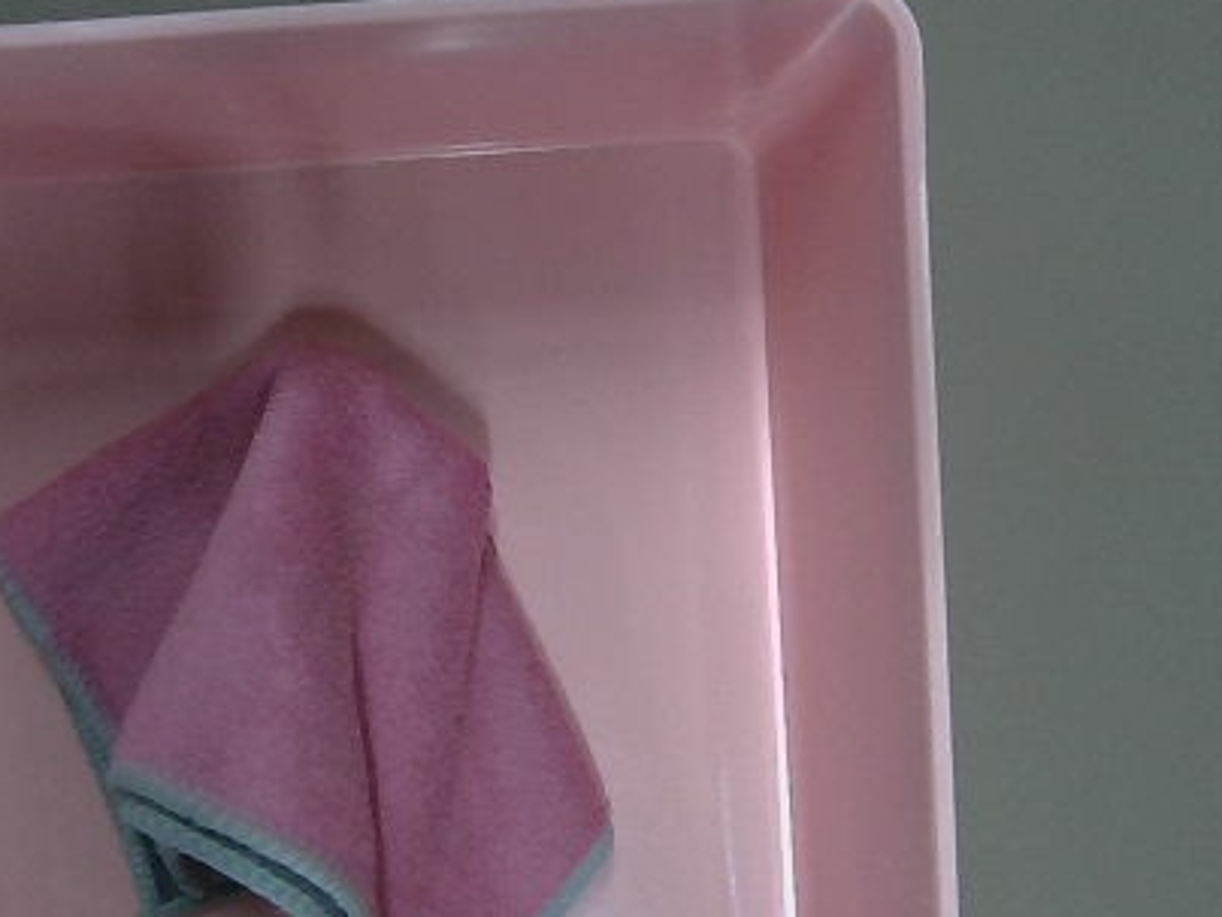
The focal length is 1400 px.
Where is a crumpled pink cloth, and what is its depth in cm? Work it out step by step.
Position in the image: (322, 697)
Edges: (107, 800), (527, 620)
Span in the image = √((527 - 107)² + (800 - 620)²) = 457 px
Real span ≈ 11.0 cm
Depth = focal length × real span / span in the image = 1400 × 11.0 / 457 = 33.7 cm
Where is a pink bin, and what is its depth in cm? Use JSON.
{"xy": [854, 516], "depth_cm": 29.8}
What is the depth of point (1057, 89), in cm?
35.3
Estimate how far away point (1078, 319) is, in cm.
35.7
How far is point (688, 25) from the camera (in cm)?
26.2
